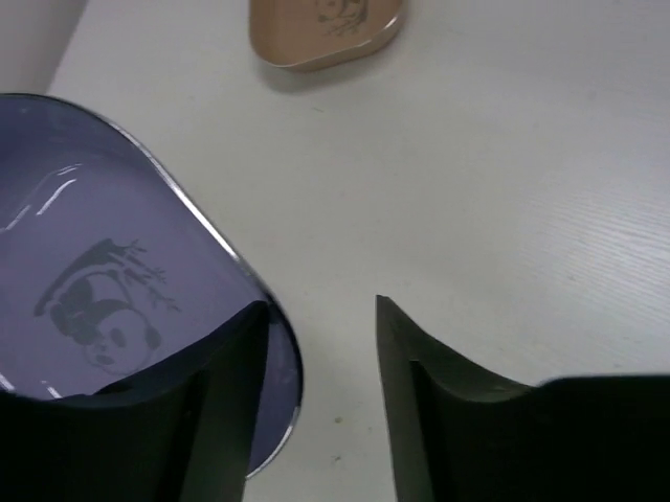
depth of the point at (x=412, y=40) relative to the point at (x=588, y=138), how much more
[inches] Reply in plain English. Something like 2.5 inches.
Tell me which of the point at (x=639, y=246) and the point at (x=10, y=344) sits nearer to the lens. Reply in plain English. That would be the point at (x=10, y=344).
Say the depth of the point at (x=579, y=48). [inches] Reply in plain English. 10.8 inches from the camera.
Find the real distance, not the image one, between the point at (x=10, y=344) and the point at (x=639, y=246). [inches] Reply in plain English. It comes to 12.8 inches.
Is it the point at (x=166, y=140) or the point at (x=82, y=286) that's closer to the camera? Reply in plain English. the point at (x=82, y=286)
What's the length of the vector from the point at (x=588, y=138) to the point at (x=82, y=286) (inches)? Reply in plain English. Estimated: 11.6 inches.
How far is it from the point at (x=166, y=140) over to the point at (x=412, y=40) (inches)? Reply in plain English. Somewhere around 10.2 inches.
